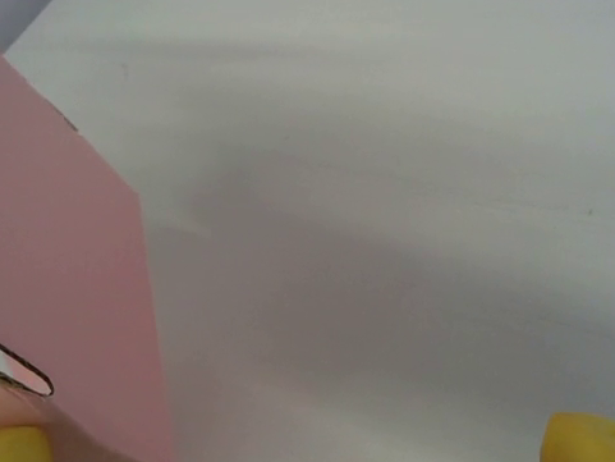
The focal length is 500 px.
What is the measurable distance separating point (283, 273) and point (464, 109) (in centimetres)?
14.9

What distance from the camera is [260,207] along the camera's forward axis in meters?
0.32

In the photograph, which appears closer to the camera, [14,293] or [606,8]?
[14,293]

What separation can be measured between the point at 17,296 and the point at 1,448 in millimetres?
38

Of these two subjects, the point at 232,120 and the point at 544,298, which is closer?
the point at 544,298

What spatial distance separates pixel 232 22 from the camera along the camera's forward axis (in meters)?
0.45

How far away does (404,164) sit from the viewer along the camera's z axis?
30.4 centimetres

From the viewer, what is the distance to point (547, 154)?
278 mm

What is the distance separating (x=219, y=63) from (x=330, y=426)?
0.31 m

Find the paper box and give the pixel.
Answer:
[10, 223]

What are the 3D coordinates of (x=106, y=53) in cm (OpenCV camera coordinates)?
(-20.0, -17.7, 49.0)

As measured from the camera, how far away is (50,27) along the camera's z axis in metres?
0.56

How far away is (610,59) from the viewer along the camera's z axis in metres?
0.30

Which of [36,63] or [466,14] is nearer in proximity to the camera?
[466,14]

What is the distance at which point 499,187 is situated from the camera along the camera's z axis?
276mm

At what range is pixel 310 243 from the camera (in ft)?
0.97

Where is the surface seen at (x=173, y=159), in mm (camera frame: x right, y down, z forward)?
(-101, -54, 373)

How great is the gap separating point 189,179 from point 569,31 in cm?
26.3
